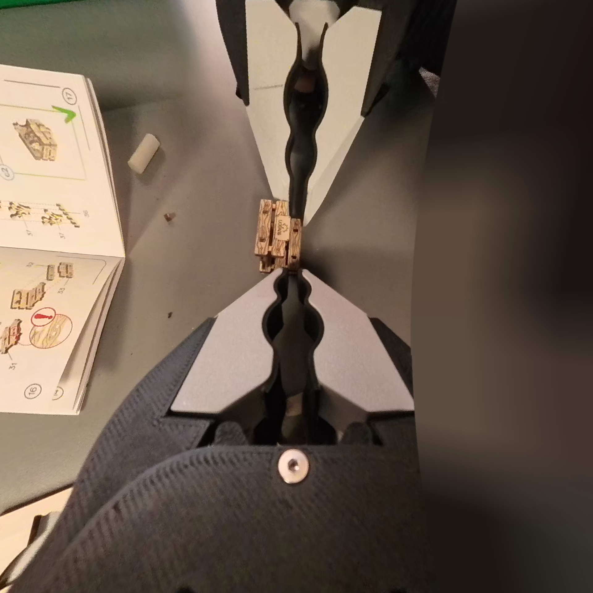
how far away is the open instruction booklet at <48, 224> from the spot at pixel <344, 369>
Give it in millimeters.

183 mm

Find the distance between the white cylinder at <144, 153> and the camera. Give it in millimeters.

170 mm

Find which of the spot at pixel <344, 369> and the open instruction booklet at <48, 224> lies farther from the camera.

the open instruction booklet at <48, 224>

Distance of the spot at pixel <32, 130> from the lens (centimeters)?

12.2 cm

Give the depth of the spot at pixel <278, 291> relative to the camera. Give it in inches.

4.6 in

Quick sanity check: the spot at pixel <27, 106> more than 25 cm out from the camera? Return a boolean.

false

